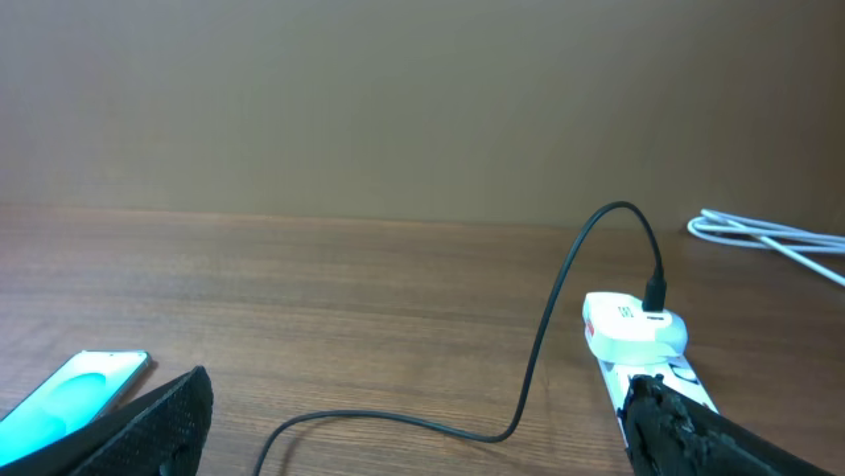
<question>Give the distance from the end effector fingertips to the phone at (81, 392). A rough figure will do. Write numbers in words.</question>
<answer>Thirty-six centimetres.</answer>
